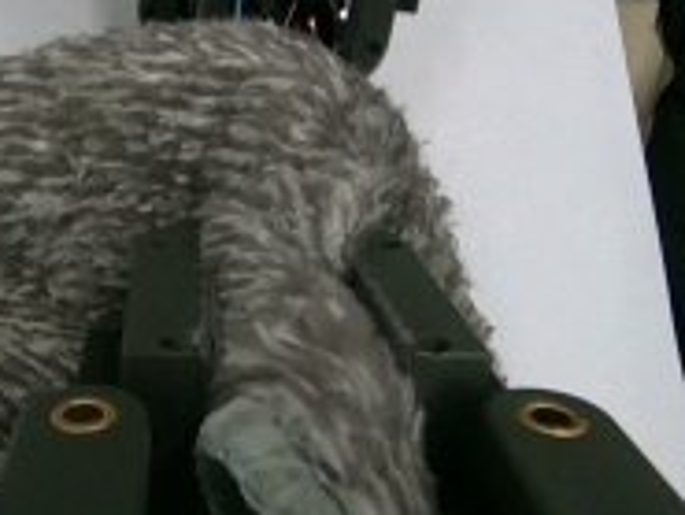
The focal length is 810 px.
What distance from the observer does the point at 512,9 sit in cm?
23.6

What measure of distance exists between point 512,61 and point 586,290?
6.6cm

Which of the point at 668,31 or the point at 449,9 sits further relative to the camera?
the point at 668,31

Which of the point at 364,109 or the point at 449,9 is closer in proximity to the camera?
the point at 364,109

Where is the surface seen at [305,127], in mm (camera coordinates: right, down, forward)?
(-5, -16, 97)

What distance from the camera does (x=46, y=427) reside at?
0.217 ft

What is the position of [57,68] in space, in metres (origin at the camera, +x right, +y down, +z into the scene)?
(-0.038, -0.025, 0.102)

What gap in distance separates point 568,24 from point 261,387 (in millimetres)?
195

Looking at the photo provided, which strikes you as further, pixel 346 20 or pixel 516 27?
pixel 516 27

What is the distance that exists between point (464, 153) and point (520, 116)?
21 mm

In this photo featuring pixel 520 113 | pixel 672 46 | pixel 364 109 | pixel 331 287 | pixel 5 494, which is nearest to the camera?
pixel 5 494

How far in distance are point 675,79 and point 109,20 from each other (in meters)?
0.247

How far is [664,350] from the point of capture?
0.678 feet

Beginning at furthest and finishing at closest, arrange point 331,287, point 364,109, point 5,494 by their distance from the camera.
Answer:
point 364,109 > point 331,287 > point 5,494

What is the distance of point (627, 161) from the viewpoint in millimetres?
225

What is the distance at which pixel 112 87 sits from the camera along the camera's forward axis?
10.0 cm

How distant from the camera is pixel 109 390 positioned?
72 mm

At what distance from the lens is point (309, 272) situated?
87 mm

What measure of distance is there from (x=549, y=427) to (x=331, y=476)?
0.066 ft

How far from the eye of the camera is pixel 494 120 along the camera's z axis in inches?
8.67

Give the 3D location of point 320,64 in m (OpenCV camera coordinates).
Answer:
(-0.003, -0.025, 0.105)

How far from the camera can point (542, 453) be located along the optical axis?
0.232 feet
